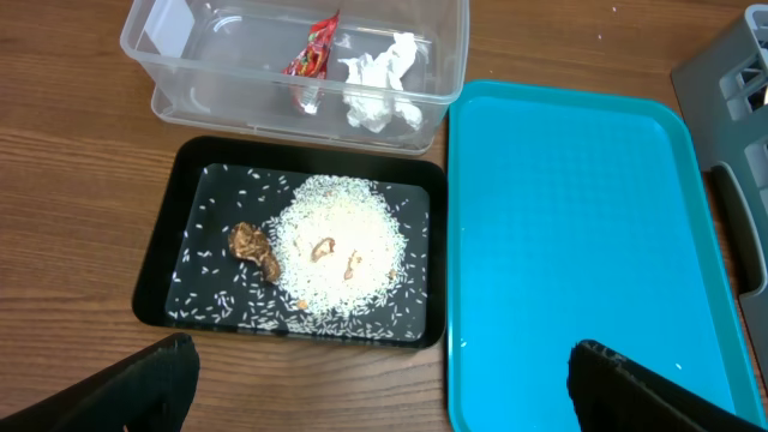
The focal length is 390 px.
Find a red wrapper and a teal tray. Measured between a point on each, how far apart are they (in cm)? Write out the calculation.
Red wrapper: pixel (307, 65), depth ~ 42.0 cm
Teal tray: pixel (585, 262), depth ~ 41.7 cm
Offset in the image plane ~ 36.6 cm
Depth offset = 42.0 - 41.7 = 0.3 cm
Straight-line distance = sqrt(offset in the image plane**2 + depth offset**2) = sqrt(36.6**2 + 0.3**2) = 36.6 cm
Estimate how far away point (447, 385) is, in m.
0.362
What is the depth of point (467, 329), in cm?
38.0
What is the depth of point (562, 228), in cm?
42.8
